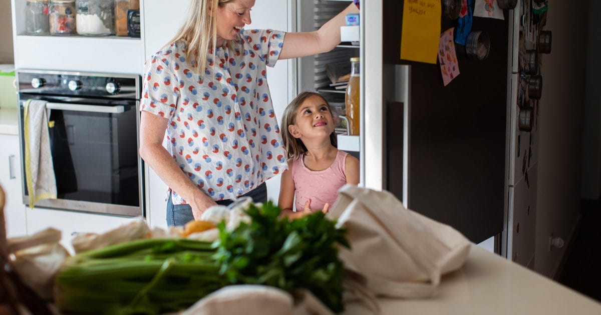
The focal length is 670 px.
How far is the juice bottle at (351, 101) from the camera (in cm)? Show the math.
Edge pixels: (352, 57), (352, 135)
True size ≈ 22.1 cm
Apparent size = 135 - 57 = 78 px
Distance = focal length × true size / apparent size = 670 × 22.1 / 78 = 189.8 cm
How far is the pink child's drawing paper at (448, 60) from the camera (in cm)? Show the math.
Edge pixels: (443, 32), (450, 82)
True size ≈ 15.3 cm
Apparent size = √((450 - 443)² + (82 - 32)²) = 50 px
Distance = focal length × true size / apparent size = 670 × 15.3 / 50 = 205.0 cm
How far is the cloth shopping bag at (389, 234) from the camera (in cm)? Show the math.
Edge pixels: (337, 197), (461, 266)
True size ≈ 22.8 cm
Apparent size = √((461 - 337)² + (266 - 197)²) = 142 px
Distance = focal length × true size / apparent size = 670 × 22.8 / 142 = 107.6 cm
